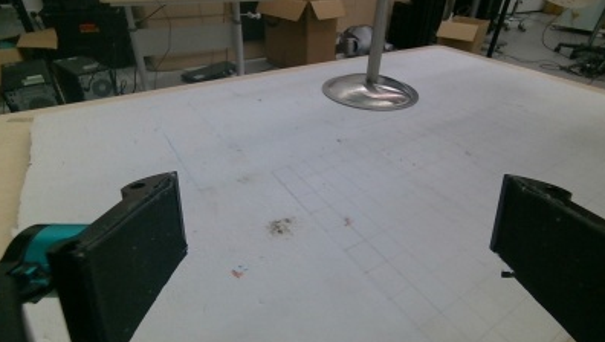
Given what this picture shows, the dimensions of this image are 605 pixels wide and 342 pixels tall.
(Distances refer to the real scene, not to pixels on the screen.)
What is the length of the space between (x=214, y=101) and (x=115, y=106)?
0.133 metres

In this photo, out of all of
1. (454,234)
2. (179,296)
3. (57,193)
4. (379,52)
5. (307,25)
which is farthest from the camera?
(307,25)

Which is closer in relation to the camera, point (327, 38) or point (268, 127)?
point (268, 127)

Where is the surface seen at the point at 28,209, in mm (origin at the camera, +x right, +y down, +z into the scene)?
(-231, 33, 279)

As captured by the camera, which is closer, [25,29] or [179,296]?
[179,296]

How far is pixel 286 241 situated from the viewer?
0.258 meters

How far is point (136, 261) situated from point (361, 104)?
441mm

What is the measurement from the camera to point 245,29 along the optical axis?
8.521 ft

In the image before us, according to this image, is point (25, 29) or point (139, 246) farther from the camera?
point (25, 29)

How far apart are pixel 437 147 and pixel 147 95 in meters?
0.415

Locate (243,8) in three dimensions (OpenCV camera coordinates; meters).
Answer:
(-0.414, -1.145, 2.321)

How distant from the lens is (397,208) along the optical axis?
294 millimetres

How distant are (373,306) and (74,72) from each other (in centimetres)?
173.0

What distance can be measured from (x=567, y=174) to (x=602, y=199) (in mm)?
41

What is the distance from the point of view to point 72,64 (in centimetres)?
154.4

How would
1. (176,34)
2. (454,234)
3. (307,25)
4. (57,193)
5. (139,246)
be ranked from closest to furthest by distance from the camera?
(139,246)
(454,234)
(57,193)
(176,34)
(307,25)

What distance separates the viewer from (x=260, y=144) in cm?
38.1

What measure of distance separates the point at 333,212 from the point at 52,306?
206 millimetres

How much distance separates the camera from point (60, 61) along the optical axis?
5.156 ft

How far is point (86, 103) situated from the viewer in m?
0.467

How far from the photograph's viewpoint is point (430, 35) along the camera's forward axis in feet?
8.382

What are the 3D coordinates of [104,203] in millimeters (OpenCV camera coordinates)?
(-173, 29, 289)

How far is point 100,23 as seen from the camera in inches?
92.53
